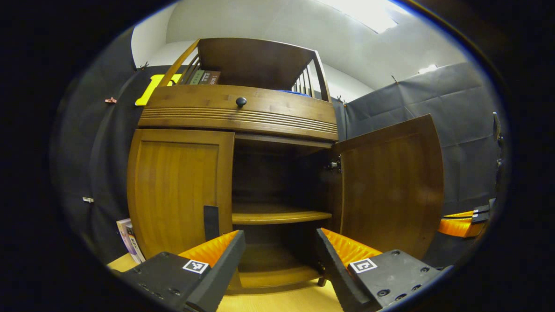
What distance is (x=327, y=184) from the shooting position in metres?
0.419

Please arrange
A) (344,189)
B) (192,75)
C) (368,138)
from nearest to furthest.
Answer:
1. (368,138)
2. (344,189)
3. (192,75)

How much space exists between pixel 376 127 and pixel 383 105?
225 mm

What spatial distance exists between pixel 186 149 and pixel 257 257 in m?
0.556

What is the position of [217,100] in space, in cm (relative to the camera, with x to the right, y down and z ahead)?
(-15.2, -16.3, 33.6)

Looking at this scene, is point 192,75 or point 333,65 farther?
point 333,65

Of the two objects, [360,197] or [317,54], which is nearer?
[360,197]

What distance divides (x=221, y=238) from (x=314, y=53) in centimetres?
86.4

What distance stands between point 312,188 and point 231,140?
1.092ft

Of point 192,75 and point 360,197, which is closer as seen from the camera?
point 360,197

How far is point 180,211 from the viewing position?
0.259m

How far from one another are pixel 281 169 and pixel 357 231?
18.12 inches

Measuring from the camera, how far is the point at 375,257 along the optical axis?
0.059 meters

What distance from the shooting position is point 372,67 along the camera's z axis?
66.89 inches

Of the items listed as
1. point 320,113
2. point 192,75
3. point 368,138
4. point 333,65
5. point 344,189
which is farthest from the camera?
point 333,65

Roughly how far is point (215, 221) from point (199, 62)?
846 mm

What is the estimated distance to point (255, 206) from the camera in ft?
1.585

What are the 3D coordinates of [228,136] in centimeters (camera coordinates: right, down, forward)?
(-11.0, -5.0, 32.1)

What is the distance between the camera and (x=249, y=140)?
36.2 cm

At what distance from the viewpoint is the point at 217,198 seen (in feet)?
0.948

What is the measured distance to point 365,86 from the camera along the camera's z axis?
7.052 feet

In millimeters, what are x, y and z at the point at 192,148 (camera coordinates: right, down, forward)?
(-189, -21, 294)

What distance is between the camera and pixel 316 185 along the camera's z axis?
18.69 inches
